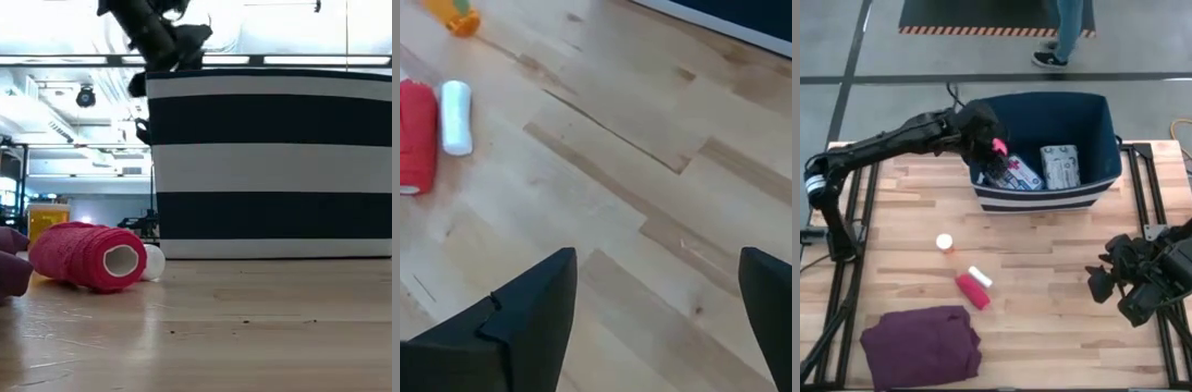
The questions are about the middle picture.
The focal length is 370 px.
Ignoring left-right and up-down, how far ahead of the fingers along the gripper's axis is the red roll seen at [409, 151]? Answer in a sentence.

The approach depth from the fingertips to the red roll seen at [409, 151] is about 0.236 m.

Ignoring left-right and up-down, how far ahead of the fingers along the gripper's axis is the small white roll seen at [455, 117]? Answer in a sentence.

The approach depth from the fingertips to the small white roll seen at [455, 117] is about 0.260 m.

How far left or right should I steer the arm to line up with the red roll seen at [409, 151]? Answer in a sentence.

Measured sideways from the fingers, the position of the red roll seen at [409, 151] is 0.213 m left.

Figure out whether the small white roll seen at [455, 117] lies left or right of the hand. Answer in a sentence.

Compared with the jaws, the small white roll seen at [455, 117] is off to the left.

